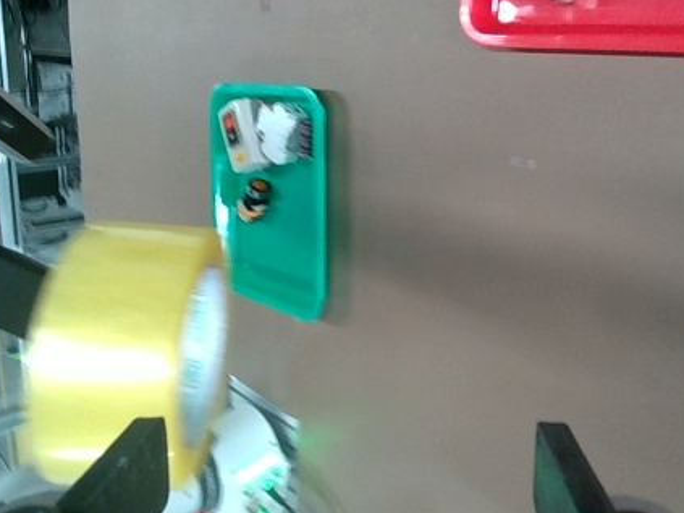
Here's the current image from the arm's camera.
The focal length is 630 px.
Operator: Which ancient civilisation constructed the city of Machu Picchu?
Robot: The Inca civilisation.
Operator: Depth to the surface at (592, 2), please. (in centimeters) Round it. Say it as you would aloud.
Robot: Fifty-five centimetres
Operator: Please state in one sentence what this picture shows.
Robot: The picture shows a large yellow roll of tape in front of a brown surface on which a green tray holding a few small objects and part of a red tray can be seen.
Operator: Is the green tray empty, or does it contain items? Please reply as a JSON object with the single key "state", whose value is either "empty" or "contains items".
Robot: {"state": "contains items"}
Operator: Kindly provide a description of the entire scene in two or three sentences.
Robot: A plain brown surface fills most of the view, with a green tray containing small items near the upper middle and a red tray partly visible at the upper right. A blurred yellow roll of tape appears at the lower left, and dark gripper fingers extend into the view from the bottom edge. Along the left side, beyond the surface, there is a cluttered area with assorted equipment.
